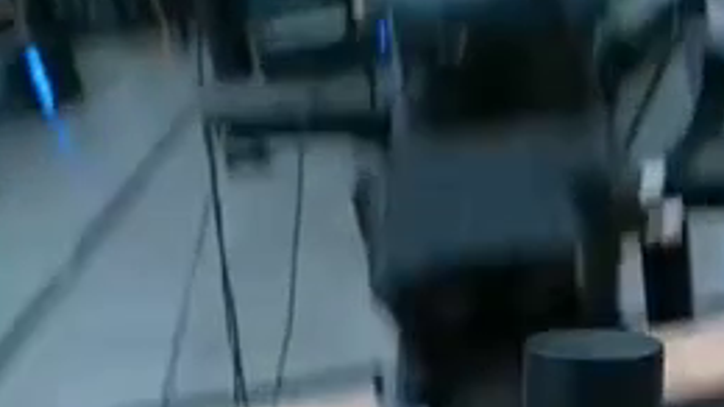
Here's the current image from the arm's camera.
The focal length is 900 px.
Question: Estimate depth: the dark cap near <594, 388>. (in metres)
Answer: ~0.089 metres

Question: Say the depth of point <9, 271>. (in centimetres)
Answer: ~366.8 centimetres

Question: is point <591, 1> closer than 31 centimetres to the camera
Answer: yes

